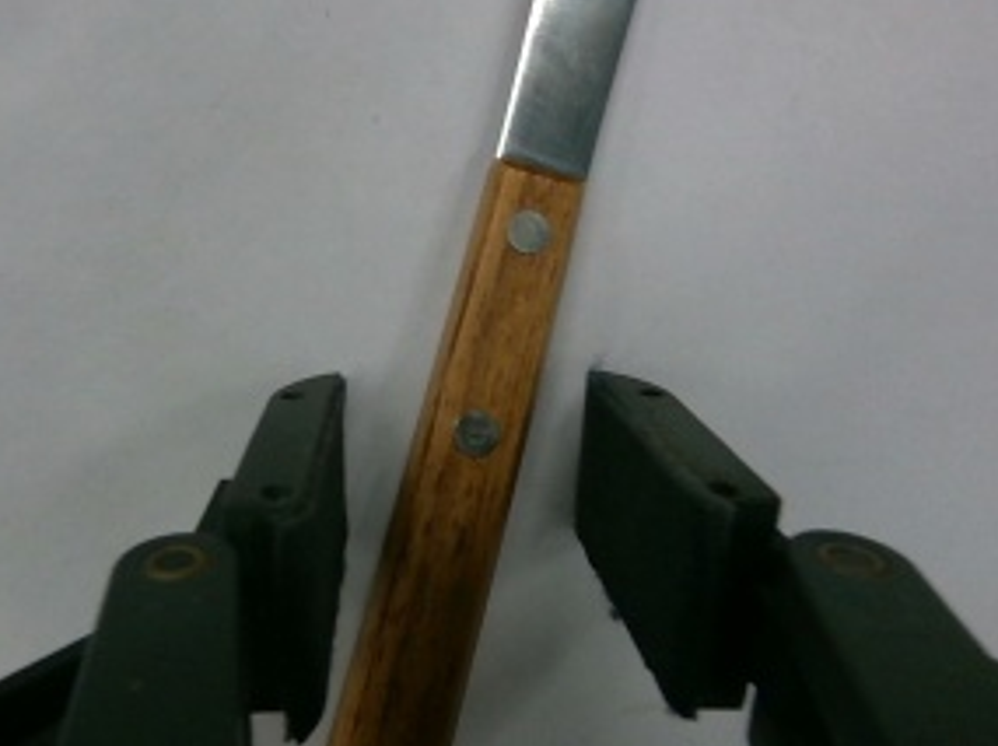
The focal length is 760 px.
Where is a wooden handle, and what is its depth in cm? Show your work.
Location: (470, 467)
Endpoints: (403, 479), (504, 506)
Span in the image = √((504 - 403)² + (506 - 479)²) = 105 px
Actual span ≈ 1.4 cm
Depth = focal length · actual span / span in the image = 760 · 1.4 / 105 = 10.1 cm
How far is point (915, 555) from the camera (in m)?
0.109
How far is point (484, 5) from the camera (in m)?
0.110
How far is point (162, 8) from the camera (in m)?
0.111
